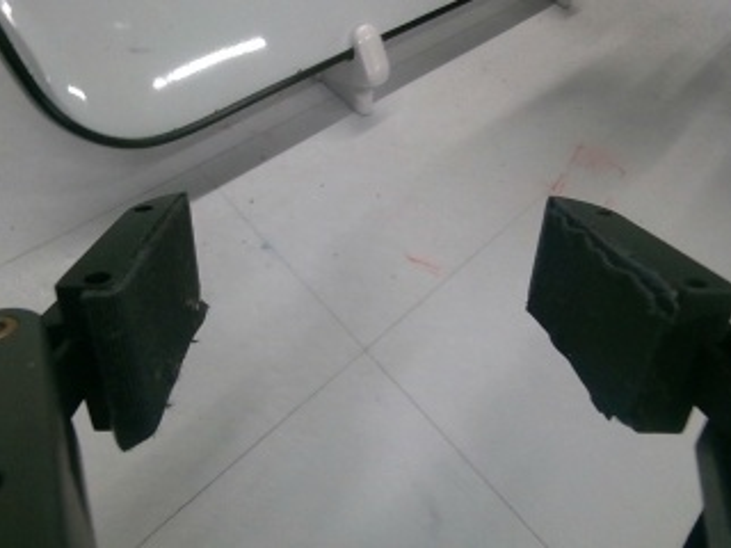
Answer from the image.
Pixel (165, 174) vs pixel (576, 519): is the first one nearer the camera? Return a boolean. False
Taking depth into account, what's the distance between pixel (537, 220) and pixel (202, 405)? 15.0 cm
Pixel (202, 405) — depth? 14.2 cm
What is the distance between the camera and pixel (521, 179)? 22.0 cm
